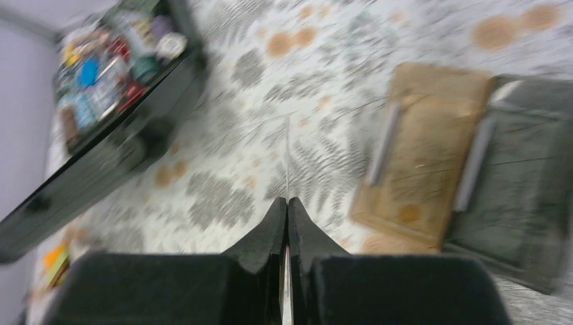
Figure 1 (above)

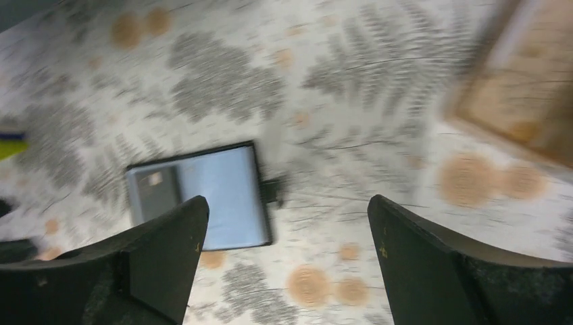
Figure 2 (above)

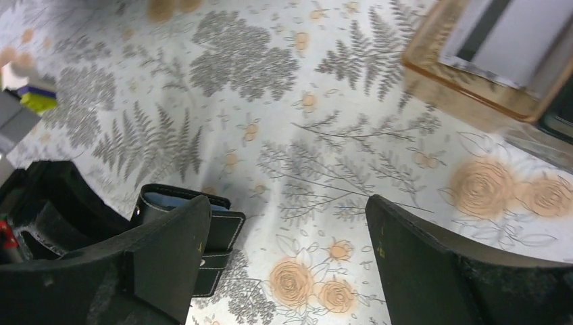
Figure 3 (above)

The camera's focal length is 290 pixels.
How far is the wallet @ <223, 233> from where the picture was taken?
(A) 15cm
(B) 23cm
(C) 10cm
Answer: B
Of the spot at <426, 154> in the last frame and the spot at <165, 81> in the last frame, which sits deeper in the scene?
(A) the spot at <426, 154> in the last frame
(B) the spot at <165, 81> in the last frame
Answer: B
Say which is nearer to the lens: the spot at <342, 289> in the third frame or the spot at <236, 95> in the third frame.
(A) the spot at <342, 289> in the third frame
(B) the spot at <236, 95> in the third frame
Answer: A
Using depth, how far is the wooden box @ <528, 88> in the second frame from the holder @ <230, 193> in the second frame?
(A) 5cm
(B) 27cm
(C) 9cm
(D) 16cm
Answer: B
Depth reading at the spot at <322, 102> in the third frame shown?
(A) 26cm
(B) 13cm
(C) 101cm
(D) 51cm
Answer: A
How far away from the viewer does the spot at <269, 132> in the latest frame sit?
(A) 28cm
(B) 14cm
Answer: A
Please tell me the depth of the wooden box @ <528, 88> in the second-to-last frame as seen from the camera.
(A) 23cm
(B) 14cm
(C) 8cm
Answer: A
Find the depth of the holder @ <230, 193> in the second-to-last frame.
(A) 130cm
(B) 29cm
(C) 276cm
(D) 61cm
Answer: B
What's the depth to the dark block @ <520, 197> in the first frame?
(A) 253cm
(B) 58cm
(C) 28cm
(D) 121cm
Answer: C
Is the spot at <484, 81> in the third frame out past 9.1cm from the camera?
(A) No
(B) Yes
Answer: B
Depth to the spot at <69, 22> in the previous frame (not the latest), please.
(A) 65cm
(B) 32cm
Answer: B
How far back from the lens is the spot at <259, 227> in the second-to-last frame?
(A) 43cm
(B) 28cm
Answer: B
